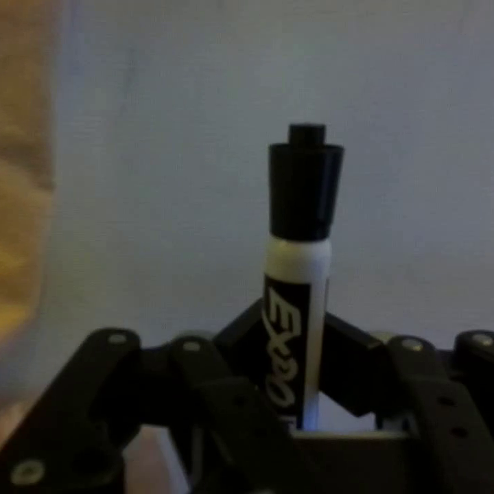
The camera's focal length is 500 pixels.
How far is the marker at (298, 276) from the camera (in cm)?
11.9
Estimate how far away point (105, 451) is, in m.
0.090
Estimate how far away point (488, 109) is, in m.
0.191
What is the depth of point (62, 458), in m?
0.087
